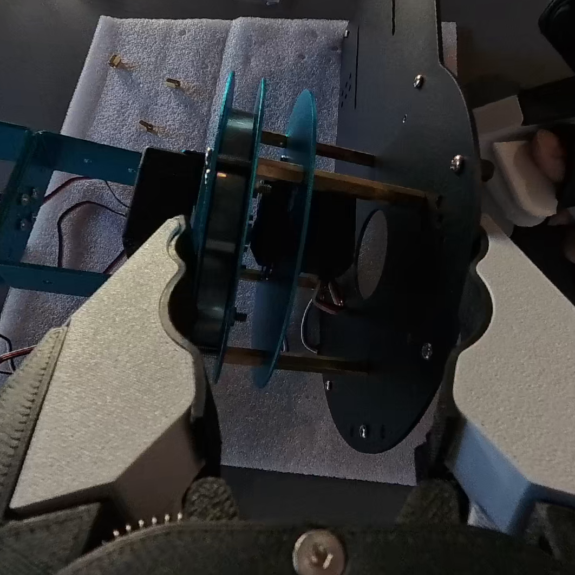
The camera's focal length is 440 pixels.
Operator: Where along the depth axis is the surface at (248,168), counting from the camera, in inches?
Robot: roughly 5.0 inches
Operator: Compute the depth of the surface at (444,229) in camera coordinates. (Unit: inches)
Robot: roughly 4.8 inches
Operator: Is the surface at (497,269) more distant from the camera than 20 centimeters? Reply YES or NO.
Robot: NO
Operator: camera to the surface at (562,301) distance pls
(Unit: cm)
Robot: roughly 8.7 centimeters
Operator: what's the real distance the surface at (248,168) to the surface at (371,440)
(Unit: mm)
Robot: roughly 100 millimeters
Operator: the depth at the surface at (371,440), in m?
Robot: roughly 0.153 meters
